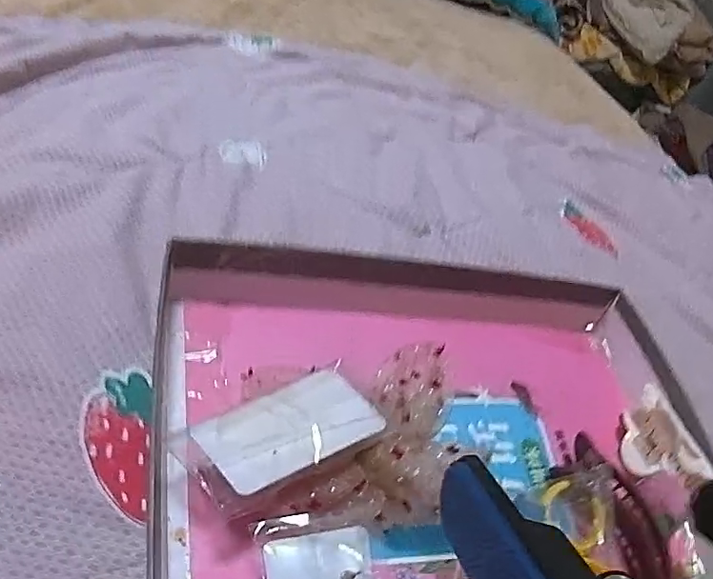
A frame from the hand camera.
> Give me the range from the camera to pixel (104, 217).
approx. 30.5 centimeters
> How far from the camera would you say the shallow pink-lined tray seen at (363, 265) is?
approx. 31.5 centimeters
> What's the depth of pixel (314, 455) in this frame?
approx. 20.8 centimeters
> I'd like the distance from the camera to pixel (317, 456).
approx. 20.8 centimeters
> Check which of pixel (640, 253) and pixel (554, 32) is farther from the camera.
pixel (554, 32)
> Of pixel (264, 460) and pixel (61, 319), which is a longer way from the camera?
pixel (61, 319)
> How much distance lies between the shallow pink-lined tray seen at (363, 265) and pixel (640, 253), point to point?
approx. 32.6 centimeters
> Estimate the real-world distance between pixel (61, 319) and pixel (264, 460).
approx. 12.4 centimeters
